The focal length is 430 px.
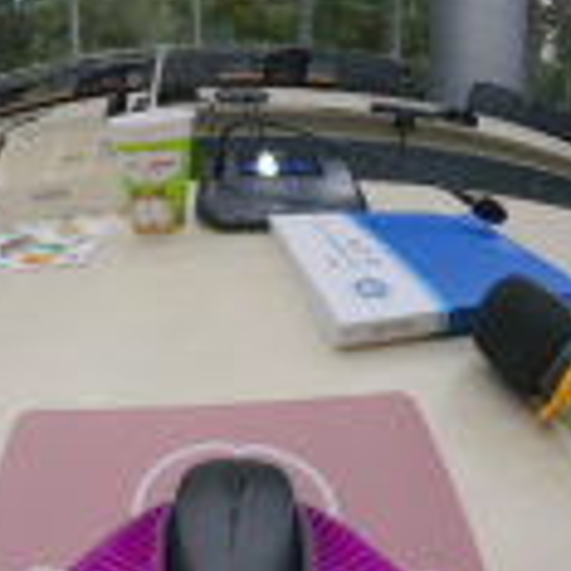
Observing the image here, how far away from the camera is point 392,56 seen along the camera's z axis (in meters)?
5.018

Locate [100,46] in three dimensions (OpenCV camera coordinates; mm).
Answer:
(-2048, -2951, 4133)

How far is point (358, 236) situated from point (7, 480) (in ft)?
1.205

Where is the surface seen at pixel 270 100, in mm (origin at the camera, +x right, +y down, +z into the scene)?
(-40, -749, 1602)

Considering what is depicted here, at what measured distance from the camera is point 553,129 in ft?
11.990

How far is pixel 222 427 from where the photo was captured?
0.777 feet

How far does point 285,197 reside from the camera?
0.492m

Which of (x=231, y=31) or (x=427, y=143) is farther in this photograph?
(x=231, y=31)

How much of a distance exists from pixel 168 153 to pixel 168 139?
0.015 meters

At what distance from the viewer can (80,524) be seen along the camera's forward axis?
6.67 inches

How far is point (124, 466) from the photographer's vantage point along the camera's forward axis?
0.675 ft

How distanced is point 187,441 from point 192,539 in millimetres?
103

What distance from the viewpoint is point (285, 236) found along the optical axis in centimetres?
41.7

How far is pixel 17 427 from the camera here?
0.713 feet

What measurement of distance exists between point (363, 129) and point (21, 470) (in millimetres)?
1680

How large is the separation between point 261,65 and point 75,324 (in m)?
5.193

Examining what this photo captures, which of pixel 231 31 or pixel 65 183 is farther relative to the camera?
pixel 231 31

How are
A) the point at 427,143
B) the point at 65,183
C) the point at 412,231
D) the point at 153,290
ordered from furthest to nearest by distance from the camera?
1. the point at 427,143
2. the point at 65,183
3. the point at 412,231
4. the point at 153,290

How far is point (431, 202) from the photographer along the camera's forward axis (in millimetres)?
628

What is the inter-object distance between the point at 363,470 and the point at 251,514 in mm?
99

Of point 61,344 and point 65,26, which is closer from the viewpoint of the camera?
point 61,344

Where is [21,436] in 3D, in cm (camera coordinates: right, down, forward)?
(-15.9, 8.8, 21.1)

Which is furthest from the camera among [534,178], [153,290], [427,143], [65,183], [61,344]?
[534,178]
